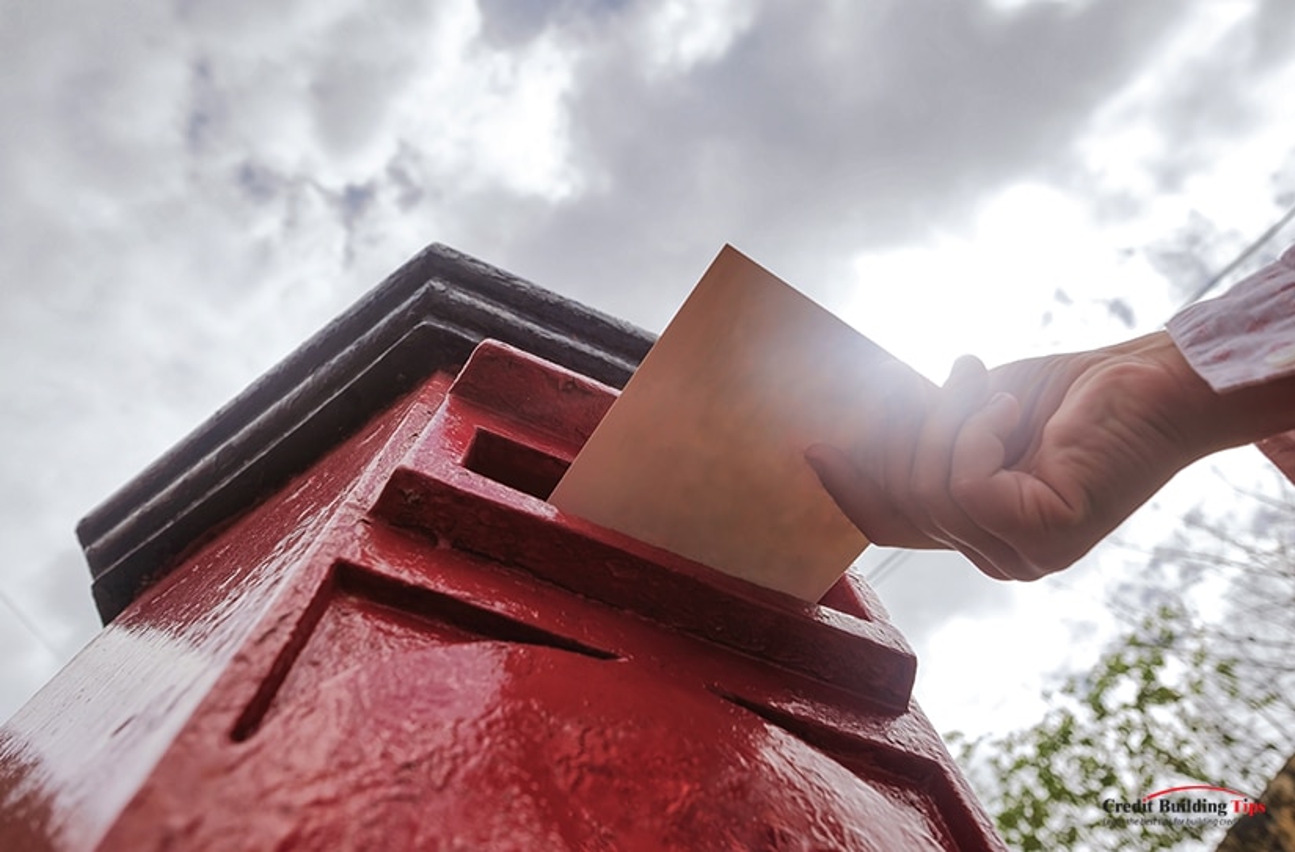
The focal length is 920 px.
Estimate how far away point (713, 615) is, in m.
0.346
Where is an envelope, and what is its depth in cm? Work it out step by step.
Pixel: (735, 435)
Endpoints: (688, 557), (791, 287)
Size in pixels = √((791 - 688)² + (557 - 287)²) = 289 px
Real size ≈ 10.5 cm
Distance from the camera = focal length × real size / size in pixels = 920 × 10.5 / 289 = 33.4 cm
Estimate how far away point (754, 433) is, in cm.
33.6
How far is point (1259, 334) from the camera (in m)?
0.329
